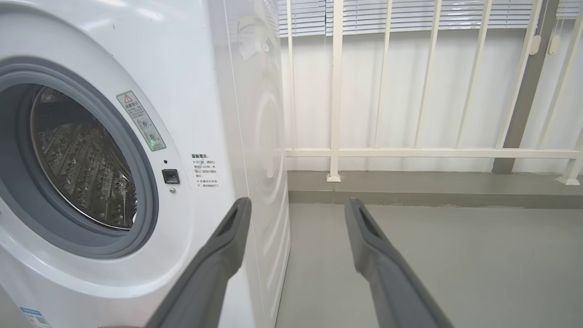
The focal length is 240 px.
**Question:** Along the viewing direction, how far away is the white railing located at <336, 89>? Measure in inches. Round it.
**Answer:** 47in.

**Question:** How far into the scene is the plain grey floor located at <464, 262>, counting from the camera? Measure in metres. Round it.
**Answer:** 0.79m, roughly.

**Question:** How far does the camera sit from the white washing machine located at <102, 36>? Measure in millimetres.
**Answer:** I'd estimate 274mm.

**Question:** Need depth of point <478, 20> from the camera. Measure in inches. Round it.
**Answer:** 41in from the camera.

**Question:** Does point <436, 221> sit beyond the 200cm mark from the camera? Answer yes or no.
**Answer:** No.

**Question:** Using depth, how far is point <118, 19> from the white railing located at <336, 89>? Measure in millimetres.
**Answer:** Just about 1026mm.

